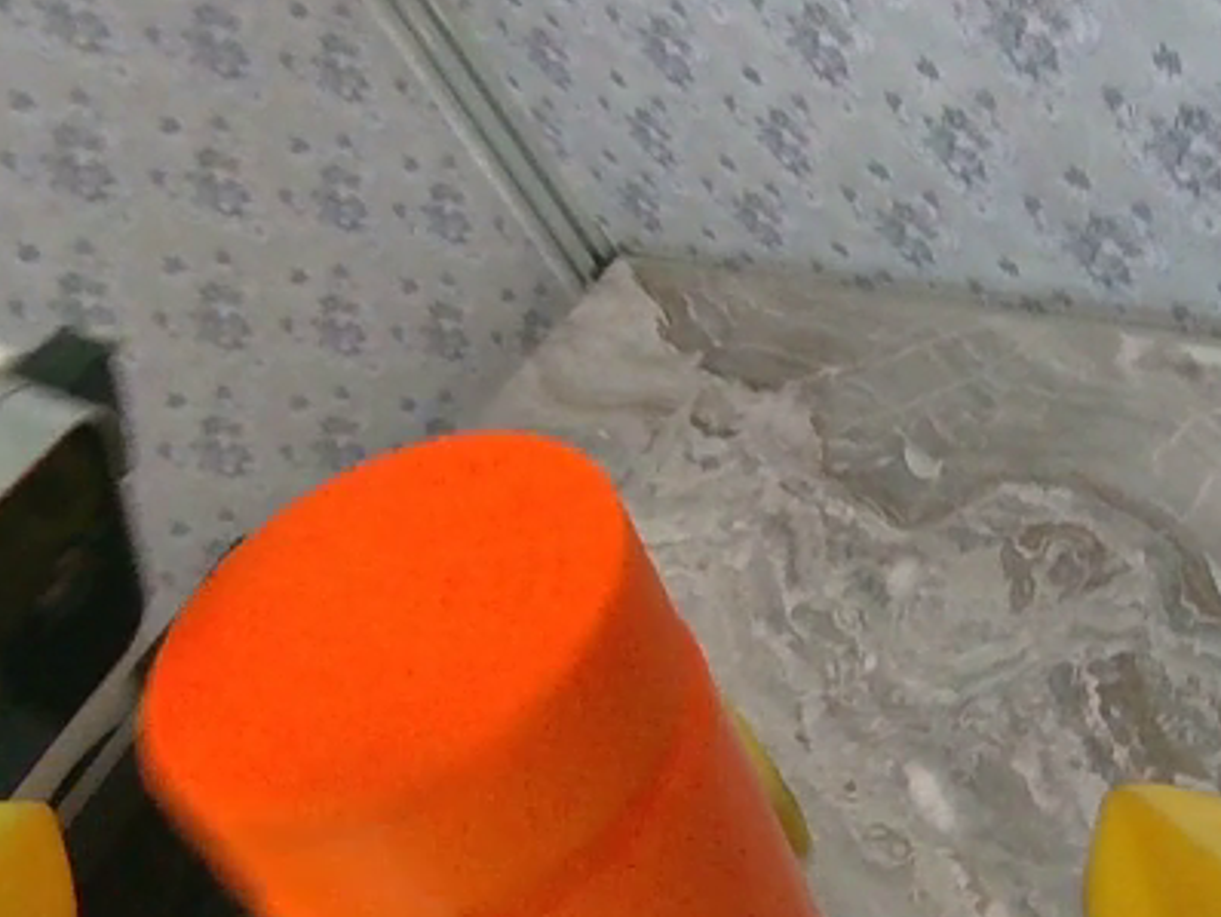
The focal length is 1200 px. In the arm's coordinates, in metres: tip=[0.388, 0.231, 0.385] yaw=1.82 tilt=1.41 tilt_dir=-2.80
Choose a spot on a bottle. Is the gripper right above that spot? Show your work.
Bottle: at (501, 768)
Where the gripper would land: (579, 853)
Gap right in the picture ≈ -0.002 m
Gap up in the picture ≈ 0.004 m
Picture right, in the arm's axes = (cos(yaw), sin(yaw)) = (cos(1.82), sin(1.82)) = (-0.247, 0.969)
Picture up, in the arm's axes = (-sin(yaw), cos(yaw)) = (-0.969, -0.247)
Move = gap right * picture right + gap up * picture up = -0.002 * (-0.247, 0.969) + 0.004 * (-0.969, -0.247) = (-0.003, -0.003) m
Goal = tip + move = (0.388, 0.231) + (-0.003, -0.003) = (0.385, 0.228) m
Distance to move = sqrt((-0.003)^2 + (-0.003)^2) = 0.004 m
Lined up (within 0.02 m)? 0.004 < 0.02, so yes
